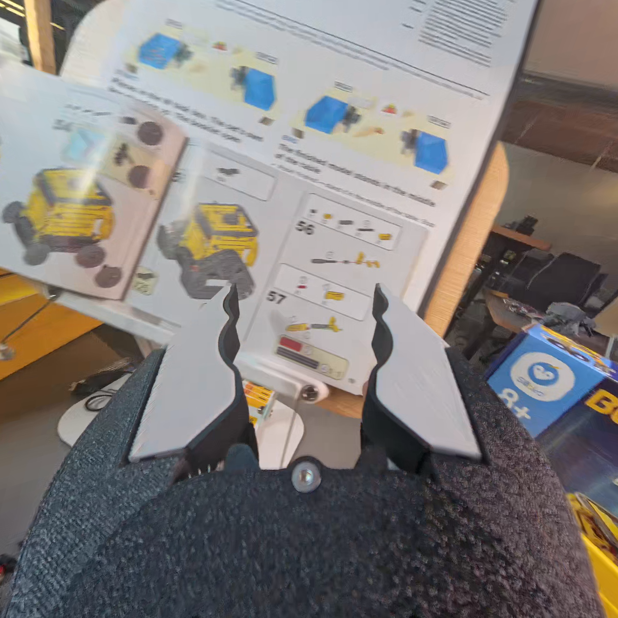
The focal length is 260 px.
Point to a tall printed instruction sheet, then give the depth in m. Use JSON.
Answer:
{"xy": [334, 83], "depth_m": 0.178}

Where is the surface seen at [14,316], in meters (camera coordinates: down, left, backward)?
(0.007, 0.287, -0.253)

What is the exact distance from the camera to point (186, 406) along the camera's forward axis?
0.07 m

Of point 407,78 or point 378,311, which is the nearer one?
point 378,311

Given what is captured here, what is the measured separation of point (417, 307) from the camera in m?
0.18

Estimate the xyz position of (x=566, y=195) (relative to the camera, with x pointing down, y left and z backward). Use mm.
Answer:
(-1150, -2615, -2635)

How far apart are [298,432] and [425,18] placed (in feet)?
1.32

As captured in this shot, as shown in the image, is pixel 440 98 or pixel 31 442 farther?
pixel 31 442

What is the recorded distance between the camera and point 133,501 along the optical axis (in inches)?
2.01

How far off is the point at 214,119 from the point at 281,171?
0.07 m

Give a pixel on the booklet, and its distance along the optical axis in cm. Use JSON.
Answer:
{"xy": [301, 267], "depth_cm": 16.9}

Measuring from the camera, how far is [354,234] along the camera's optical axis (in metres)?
0.17

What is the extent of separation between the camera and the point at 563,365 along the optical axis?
233 millimetres

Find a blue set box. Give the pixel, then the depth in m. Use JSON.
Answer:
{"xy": [551, 384], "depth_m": 0.239}

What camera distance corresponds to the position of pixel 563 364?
23.3 centimetres

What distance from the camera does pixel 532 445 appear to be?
0.06 meters

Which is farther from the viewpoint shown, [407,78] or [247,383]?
[247,383]

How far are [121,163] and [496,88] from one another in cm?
26.1

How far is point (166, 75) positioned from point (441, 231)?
22.8 centimetres

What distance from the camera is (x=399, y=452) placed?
0.07 meters
